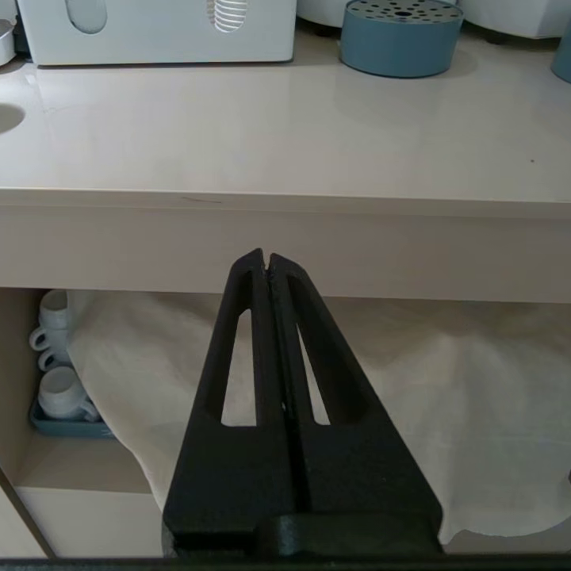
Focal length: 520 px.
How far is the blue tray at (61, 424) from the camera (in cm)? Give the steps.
True size: about 11.3 cm
Edges: (29, 413), (102, 438)
Apparent size = sqrt((102 - 29)^2 + (438 - 413)^2) = 77 px
Depth = focal length * true size / apparent size = 520 * 11.3 / 77 = 76.3 cm
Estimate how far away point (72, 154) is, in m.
0.412
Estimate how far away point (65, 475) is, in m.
0.738
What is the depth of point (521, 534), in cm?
69.5
